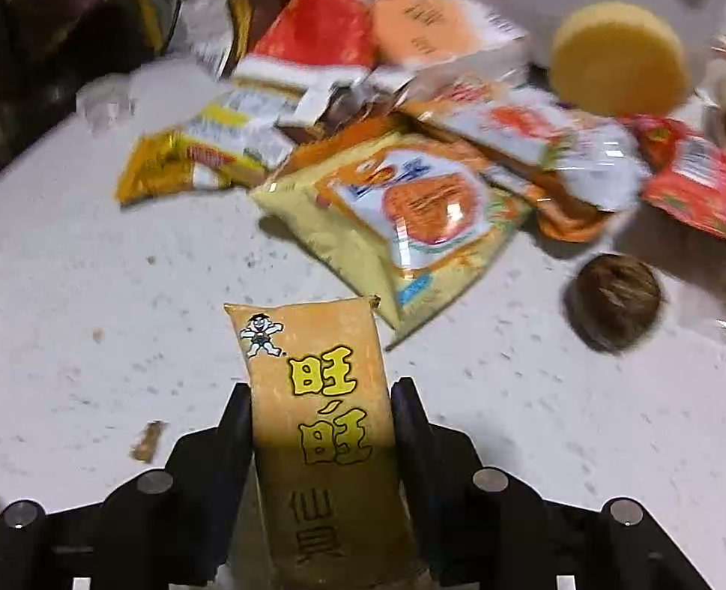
What is the distance between the camera and the snack packet at (321, 438) (metres)? Format: JSON
Answer: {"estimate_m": 0.105}
What depth would a depth sensor at the camera report for the white speckled tabletop at (58, 289) (metres)? Format: JSON
Answer: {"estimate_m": 0.203}
Tell me the distance from the viewpoint to point (547, 451). I need it in metres. Format: JSON
Answer: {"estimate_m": 0.144}
Now determine: the yellow sponge at (620, 61) or point (198, 570), which is farther from the camera? Format: JSON
Answer: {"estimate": "yellow sponge at (620, 61)"}
In this picture, how far from the camera is point (23, 193) (metres)? Format: JSON
Answer: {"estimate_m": 0.264}
what is distance of point (169, 10) to the camera
I need it in metres. Format: JSON
Answer: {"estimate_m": 0.642}
